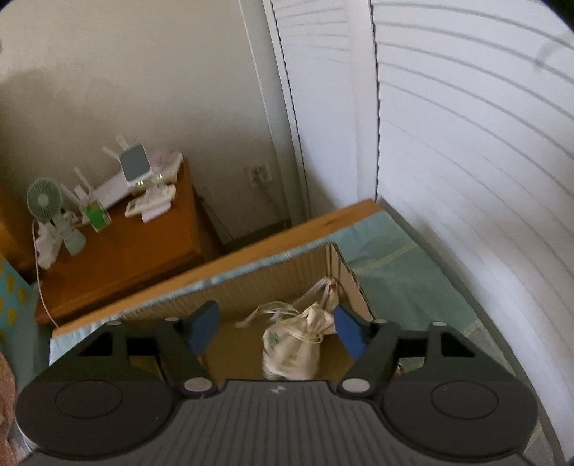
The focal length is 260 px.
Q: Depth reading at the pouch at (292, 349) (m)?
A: around 0.208 m
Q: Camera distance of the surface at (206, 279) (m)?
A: around 0.324 m
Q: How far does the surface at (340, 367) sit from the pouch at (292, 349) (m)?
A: around 0.051 m
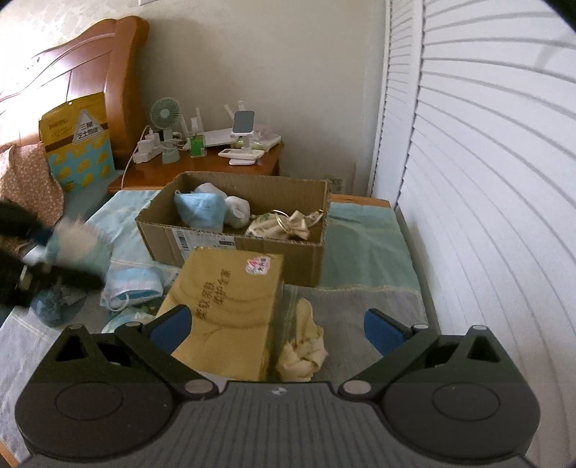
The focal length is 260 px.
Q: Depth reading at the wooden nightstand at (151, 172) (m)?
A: around 0.730 m
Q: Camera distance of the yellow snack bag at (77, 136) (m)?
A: around 0.646 m
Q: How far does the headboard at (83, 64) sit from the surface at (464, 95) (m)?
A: around 1.248 m
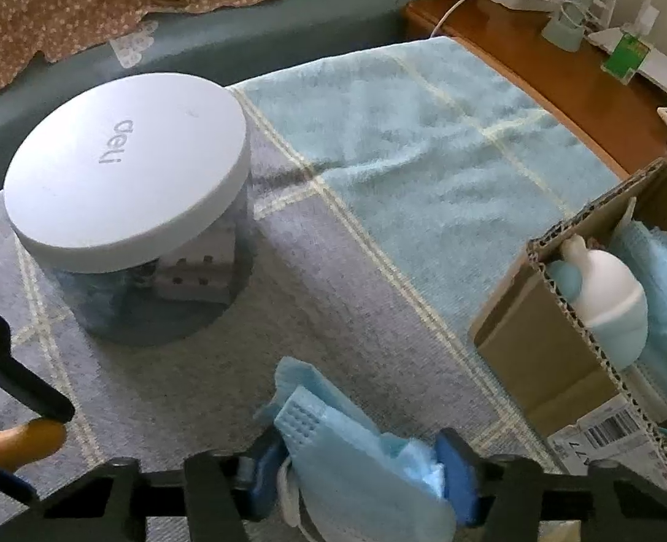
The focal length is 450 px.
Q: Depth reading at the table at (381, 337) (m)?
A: around 0.196 m
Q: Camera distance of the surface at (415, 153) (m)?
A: around 0.267 m
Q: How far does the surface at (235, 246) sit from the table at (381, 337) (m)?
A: around 0.073 m
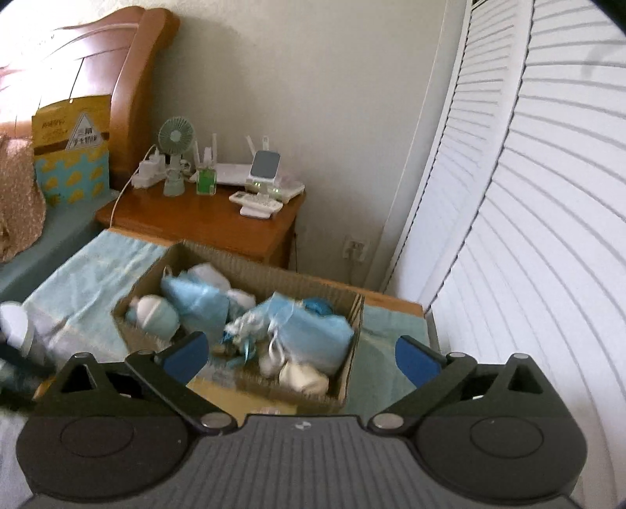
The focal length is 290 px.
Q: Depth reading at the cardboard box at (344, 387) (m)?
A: around 0.222 m
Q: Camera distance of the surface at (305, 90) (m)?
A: around 0.735 m
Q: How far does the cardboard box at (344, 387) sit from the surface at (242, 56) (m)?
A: around 0.902 m
